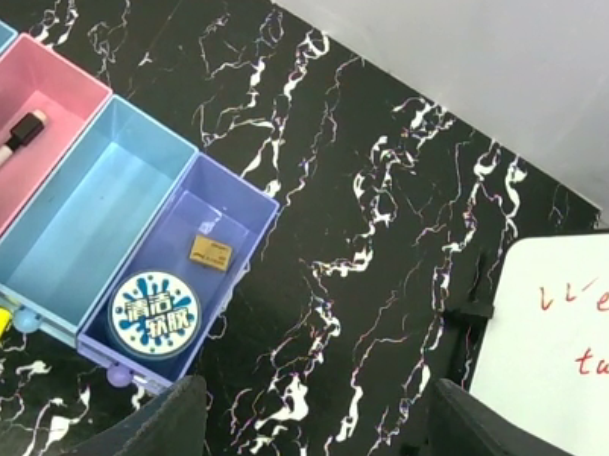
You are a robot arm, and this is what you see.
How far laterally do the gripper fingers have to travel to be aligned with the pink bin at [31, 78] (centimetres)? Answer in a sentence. In the left-right direction, the pink bin at [31, 78] is displaced from the claw by 22 cm left.
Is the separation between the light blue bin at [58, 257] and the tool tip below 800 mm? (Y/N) Y
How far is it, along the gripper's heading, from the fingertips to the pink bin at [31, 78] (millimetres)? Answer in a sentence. The forward distance from the fingertips along the tool axis to the pink bin at [31, 78] is 363 mm.
